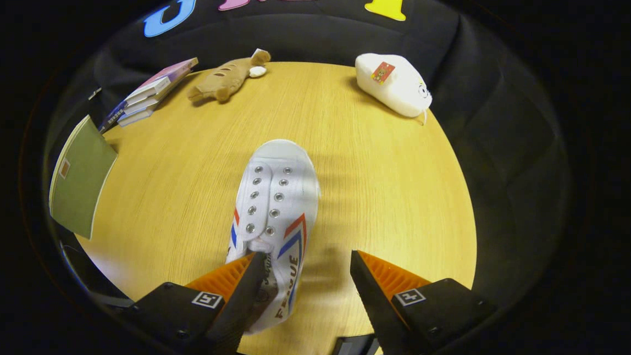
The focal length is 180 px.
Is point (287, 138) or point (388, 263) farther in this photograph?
point (287, 138)

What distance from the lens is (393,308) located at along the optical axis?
5.9 cm

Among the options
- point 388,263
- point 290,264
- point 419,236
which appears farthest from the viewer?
point 419,236

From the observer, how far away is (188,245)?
179 millimetres

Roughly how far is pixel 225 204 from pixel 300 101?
261 mm

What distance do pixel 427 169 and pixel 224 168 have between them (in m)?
0.32

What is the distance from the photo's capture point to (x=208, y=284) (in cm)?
7.7

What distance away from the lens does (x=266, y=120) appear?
11.76 inches

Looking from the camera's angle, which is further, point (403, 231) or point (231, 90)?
point (231, 90)

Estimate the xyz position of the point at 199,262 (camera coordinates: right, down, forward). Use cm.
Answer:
(-14.7, 12.3, 16.9)

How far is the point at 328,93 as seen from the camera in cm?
35.2

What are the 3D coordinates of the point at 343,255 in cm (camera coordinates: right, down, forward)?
(3.3, 10.3, 18.8)

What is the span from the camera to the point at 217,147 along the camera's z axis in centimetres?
26.4

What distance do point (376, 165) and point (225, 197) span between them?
8.64 inches

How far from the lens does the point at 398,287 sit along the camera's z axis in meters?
0.08

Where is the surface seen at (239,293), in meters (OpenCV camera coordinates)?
(-0.043, 0.076, 0.076)

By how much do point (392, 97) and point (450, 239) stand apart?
0.30 metres

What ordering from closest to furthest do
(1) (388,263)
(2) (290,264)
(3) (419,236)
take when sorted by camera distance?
(1) (388,263) < (2) (290,264) < (3) (419,236)

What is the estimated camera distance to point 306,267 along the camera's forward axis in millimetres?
180

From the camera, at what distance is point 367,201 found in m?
0.23

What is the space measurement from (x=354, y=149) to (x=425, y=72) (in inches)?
25.38

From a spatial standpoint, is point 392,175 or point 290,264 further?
point 392,175

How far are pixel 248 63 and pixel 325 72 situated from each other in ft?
0.69
